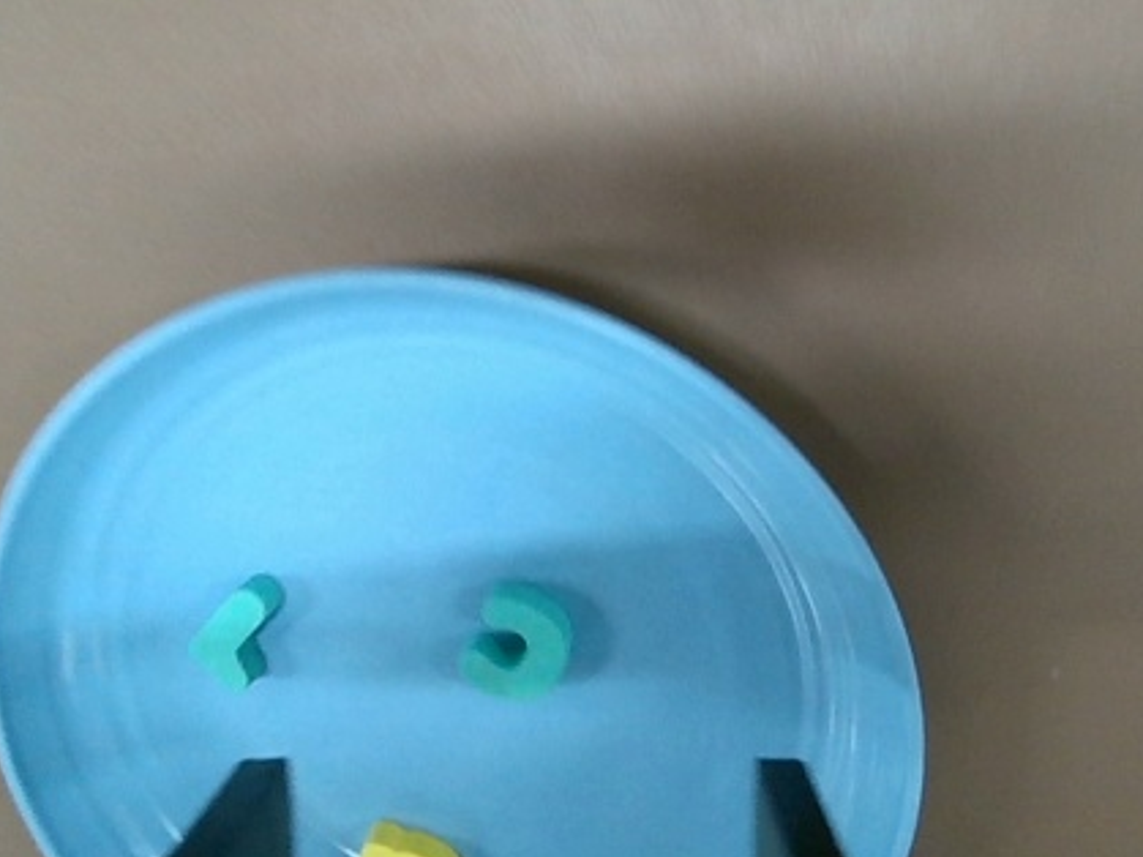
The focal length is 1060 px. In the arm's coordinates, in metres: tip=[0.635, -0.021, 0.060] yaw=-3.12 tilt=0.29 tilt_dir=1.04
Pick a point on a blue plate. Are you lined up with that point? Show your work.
Blue plate: pixel (391, 446)
Where the gripper would land: (582, 611)
Offset right in the picture ≈ -0.038 m
Offset up in the picture ≈ 0.035 m
Picture right, in the arm's axes = (cos(yaw), sin(yaw)) = (cos(-3.12), sin(-3.12)) = (-1.000, -0.022)
Picture up, in the arm's axes = (-sin(yaw), cos(yaw)) = (0.022, -1.000)
Move = offset right × picture right + offset up × picture up = -0.038 × (-1.000, -0.022) + 0.035 × (0.022, -1.000) = (0.039, -0.034) m
Target = tip + move = (0.635, -0.021) + (0.039, -0.034) = (0.674, -0.055) m
Distance to move = √(0.039² + (-0.034)²) = 0.052 m
Lined up (within 0.02 m)? 0.052 ≥ 0.02, so no
